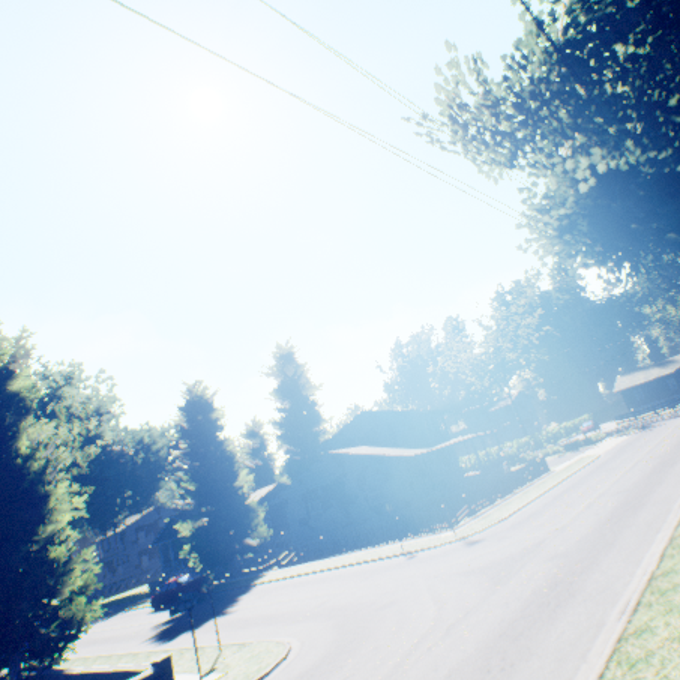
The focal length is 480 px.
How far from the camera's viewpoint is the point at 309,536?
127ft

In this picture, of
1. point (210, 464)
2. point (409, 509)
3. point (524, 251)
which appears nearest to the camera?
point (524, 251)

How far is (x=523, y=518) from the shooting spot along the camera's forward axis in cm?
2190

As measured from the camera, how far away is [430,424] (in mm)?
48997

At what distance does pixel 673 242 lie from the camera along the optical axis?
12.7 metres

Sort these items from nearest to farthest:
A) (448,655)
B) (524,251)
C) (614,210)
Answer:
(448,655), (614,210), (524,251)

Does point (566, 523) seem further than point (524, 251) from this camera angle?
No

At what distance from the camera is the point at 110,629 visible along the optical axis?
34.4 metres

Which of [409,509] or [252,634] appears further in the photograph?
[409,509]

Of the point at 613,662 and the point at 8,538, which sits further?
the point at 8,538

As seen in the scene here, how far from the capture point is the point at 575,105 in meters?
9.89

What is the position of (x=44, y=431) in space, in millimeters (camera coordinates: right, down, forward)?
(-13365, 4083, 23741)

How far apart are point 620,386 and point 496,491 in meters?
57.8

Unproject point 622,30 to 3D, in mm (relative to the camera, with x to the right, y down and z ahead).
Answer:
(6335, -6923, 9763)

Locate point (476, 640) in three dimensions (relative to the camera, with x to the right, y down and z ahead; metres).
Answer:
(2.98, 6.37, 10.46)

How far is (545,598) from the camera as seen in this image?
37.3 feet

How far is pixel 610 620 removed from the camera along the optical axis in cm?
906

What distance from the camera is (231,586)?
112 feet

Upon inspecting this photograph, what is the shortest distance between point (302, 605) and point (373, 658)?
9.54m

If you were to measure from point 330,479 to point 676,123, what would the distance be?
3326cm

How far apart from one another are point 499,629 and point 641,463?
20.1 m

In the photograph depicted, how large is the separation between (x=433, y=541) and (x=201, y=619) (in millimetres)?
12234

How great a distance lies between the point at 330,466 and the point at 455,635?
2802 cm
